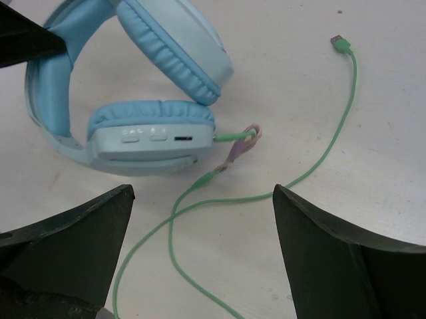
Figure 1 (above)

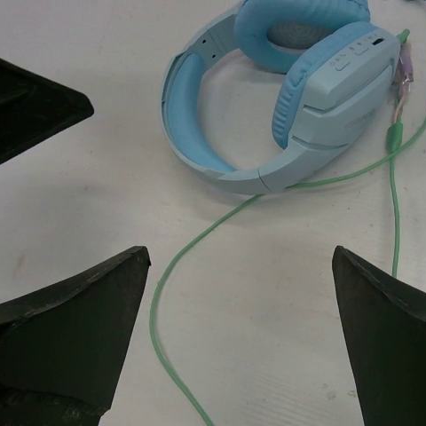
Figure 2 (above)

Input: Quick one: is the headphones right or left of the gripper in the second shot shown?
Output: right
